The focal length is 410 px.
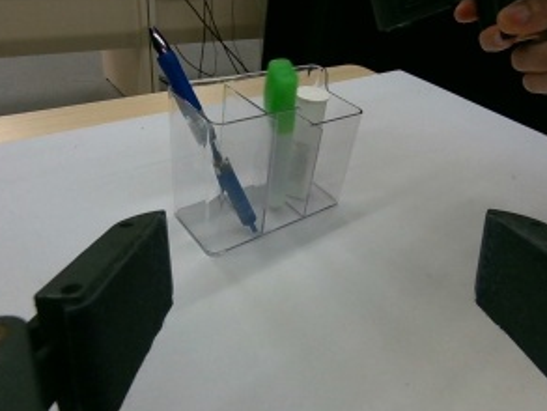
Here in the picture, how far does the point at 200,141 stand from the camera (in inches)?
9.33

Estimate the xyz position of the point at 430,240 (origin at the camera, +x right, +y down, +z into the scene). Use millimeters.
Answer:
(127, 28, 321)

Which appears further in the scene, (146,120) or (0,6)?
(0,6)

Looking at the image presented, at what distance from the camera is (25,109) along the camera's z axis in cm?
181.6

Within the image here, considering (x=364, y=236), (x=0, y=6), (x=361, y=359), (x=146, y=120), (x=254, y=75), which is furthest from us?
(x=0, y=6)

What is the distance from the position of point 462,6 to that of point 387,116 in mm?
257

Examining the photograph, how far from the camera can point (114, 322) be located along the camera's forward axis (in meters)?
0.073

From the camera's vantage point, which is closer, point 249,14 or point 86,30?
point 86,30

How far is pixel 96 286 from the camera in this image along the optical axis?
0.227 feet

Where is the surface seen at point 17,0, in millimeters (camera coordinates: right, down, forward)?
(-824, -661, 1329)

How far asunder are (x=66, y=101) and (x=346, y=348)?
80.67 inches

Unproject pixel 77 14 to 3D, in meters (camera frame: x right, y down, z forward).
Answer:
(-0.692, -0.678, 1.448)

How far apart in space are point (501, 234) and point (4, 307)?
25.3 centimetres

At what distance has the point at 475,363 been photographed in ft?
0.763

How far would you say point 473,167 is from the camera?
433mm

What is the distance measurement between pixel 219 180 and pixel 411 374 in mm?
157

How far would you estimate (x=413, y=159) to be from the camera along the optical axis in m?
0.429

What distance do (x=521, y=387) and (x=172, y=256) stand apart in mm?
227

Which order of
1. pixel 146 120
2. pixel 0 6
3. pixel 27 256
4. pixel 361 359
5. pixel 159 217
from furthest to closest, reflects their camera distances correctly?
pixel 0 6 → pixel 146 120 → pixel 27 256 → pixel 361 359 → pixel 159 217

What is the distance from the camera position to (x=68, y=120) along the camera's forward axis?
44.9 cm

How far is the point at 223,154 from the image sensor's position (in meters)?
0.232

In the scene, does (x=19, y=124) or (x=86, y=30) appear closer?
(x=19, y=124)

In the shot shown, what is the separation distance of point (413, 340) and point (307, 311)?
0.067 metres
